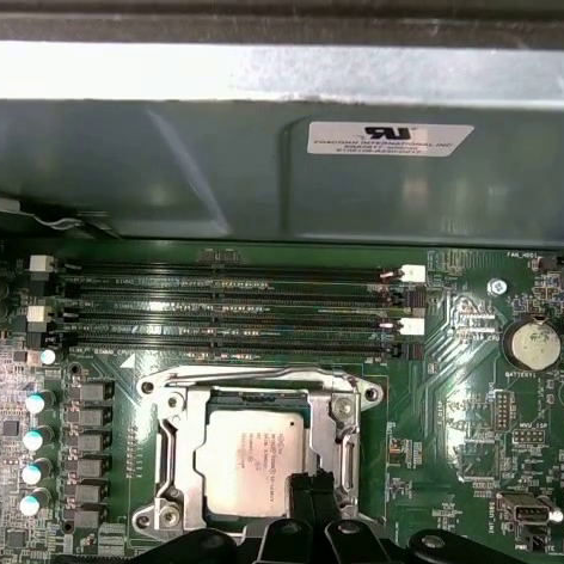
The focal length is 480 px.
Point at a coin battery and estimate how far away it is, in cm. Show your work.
Location: (531, 344)
Opposite edges: (529, 371), (532, 317)
Span in the image = √((532 - 529)² + (371 - 317)²) = 54 px
True span ≈ 2.2 cm
Depth = focal length × true span / span in the image = 480 × 2.2 / 54 = 19.6 cm
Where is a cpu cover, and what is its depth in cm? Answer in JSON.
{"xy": [176, 433], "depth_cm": 19.3}
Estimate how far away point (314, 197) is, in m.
0.136
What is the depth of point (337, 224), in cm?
16.6
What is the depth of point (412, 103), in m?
0.054
